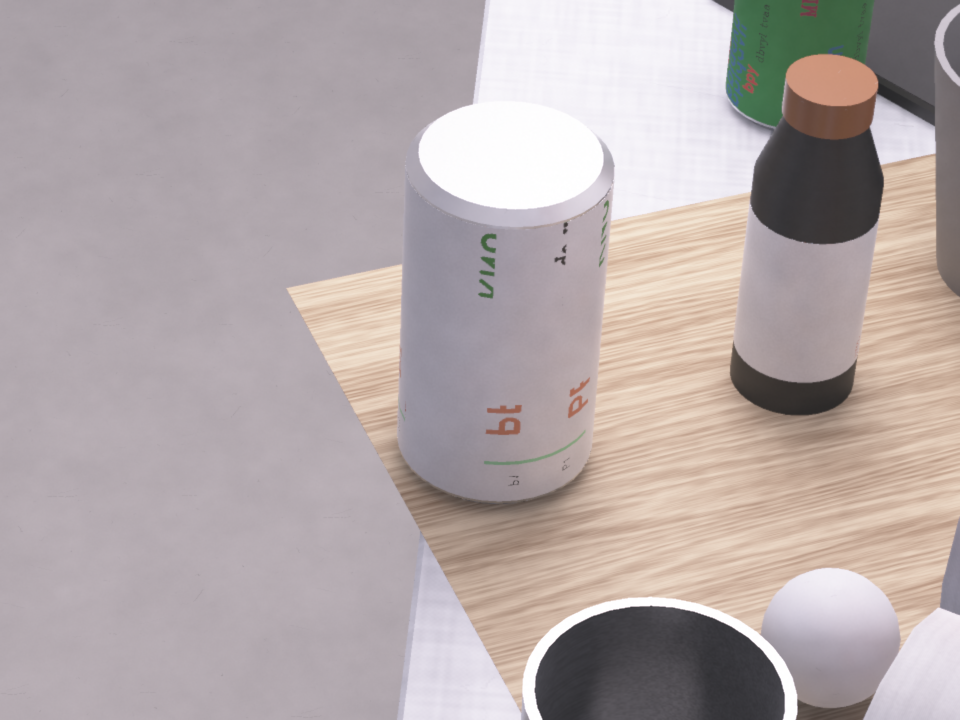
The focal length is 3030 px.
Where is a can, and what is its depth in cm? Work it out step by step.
Location: (502, 300)
Edges: (497, 503), (512, 102)
Size in the image = √((512 − 497)² + (503 − 102)²) = 401 px
True size ≈ 13.3 cm
Distance from the camera = focal length × true size / size in the image = 3030 × 13.3 / 401 = 100.5 cm
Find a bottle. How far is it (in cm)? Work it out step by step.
Location: (809, 242)
Edges: (747, 226), (874, 243)
Size in the image = √((874 − 747)² + (243 − 226)²) = 128 px
True size ≈ 4.3 cm
Distance from the camera = focal length × true size / size in the image = 3030 × 4.3 / 128 = 101.8 cm
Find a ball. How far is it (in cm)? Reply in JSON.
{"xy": [833, 636], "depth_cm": 91.2}
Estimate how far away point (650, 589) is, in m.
0.978
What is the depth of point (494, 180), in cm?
94.0
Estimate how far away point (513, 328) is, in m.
0.954
